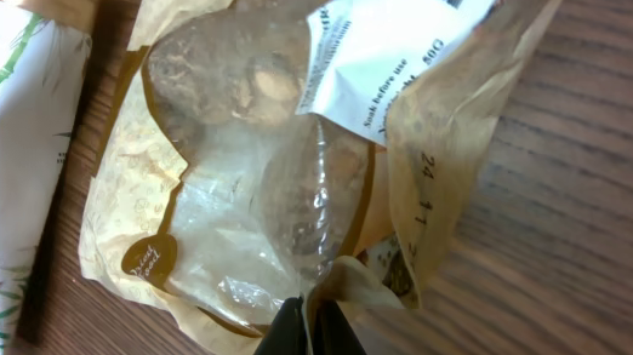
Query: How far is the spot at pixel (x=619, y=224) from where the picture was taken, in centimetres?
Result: Depth: 14.8 centimetres.
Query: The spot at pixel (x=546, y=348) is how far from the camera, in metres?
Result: 0.150 metres, roughly.
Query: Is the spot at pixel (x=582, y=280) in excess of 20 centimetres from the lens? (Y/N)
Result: N
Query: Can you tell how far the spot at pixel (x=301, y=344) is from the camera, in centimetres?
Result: Looks like 7.5 centimetres.
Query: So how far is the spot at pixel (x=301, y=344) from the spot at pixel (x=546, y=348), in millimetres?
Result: About 123 millimetres, straight-line.
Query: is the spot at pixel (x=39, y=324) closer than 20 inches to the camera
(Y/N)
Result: Y
